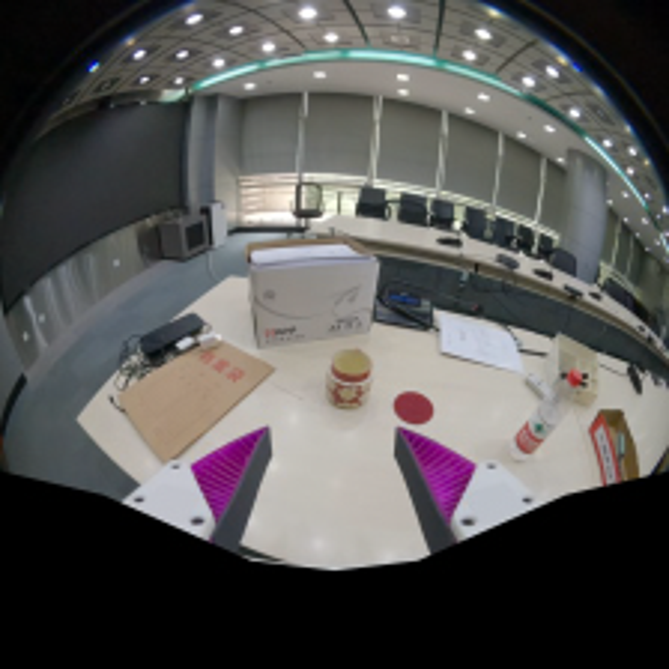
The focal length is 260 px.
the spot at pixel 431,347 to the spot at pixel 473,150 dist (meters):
5.388
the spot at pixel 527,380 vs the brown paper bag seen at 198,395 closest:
brown paper bag seen at 198,395
